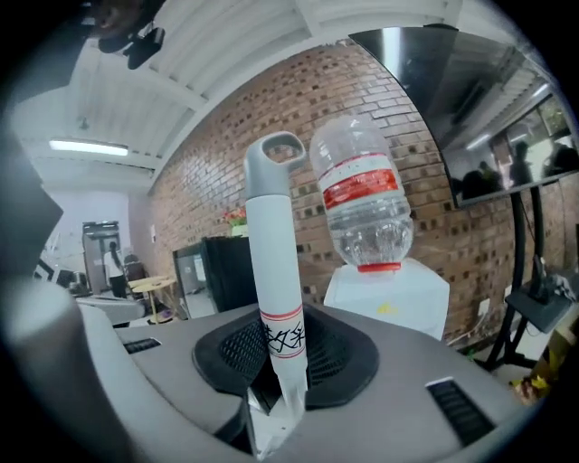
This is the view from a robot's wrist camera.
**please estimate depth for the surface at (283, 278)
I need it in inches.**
2.5 inches

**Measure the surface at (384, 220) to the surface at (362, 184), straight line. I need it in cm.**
10.0 centimeters

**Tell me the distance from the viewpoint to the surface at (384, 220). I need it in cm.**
28.3 centimeters

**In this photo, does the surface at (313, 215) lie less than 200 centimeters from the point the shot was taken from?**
yes

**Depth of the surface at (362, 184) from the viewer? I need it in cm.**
29.0 centimeters

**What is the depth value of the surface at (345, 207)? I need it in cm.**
32.6 centimeters

